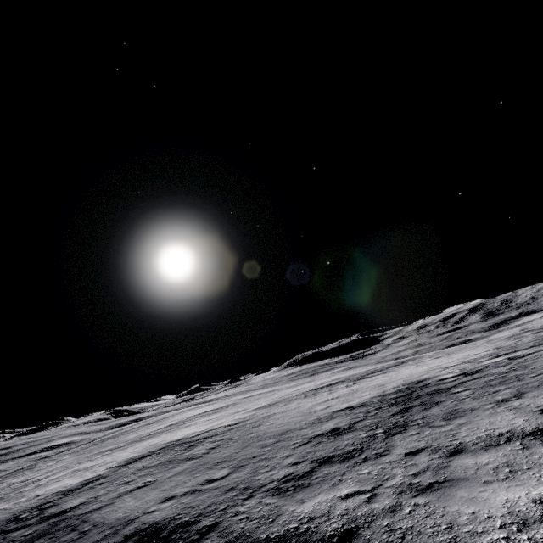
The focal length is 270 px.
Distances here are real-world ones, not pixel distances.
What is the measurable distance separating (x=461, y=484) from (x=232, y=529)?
568 centimetres

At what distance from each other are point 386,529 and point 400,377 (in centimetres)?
1770

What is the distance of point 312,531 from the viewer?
236 inches

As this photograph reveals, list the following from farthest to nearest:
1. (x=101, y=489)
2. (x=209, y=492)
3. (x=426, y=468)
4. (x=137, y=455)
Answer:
(x=137, y=455), (x=101, y=489), (x=209, y=492), (x=426, y=468)

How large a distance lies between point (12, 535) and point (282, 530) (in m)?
14.7

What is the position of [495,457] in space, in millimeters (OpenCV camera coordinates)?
(5352, 4459, 6500)

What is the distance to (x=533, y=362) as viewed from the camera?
13477 mm

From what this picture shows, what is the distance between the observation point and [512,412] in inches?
337

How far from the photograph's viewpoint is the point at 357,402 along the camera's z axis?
16203 mm

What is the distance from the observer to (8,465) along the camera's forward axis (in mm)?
56875

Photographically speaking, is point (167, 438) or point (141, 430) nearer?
point (167, 438)

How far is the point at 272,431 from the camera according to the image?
15617 mm

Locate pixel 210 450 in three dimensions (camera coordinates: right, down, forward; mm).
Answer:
(-3526, 10381, 15781)

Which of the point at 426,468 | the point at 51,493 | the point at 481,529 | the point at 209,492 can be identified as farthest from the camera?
the point at 51,493

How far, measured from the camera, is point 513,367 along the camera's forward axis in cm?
1361

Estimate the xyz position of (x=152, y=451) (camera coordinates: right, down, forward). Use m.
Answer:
(-9.13, 13.81, 20.80)

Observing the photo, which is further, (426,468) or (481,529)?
(426,468)

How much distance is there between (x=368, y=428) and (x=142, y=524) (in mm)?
8809

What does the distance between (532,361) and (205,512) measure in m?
16.4

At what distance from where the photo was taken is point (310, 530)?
6.05m

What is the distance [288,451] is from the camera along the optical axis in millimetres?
11539

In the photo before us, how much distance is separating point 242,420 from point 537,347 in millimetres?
21297

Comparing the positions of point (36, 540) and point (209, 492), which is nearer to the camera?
point (209, 492)
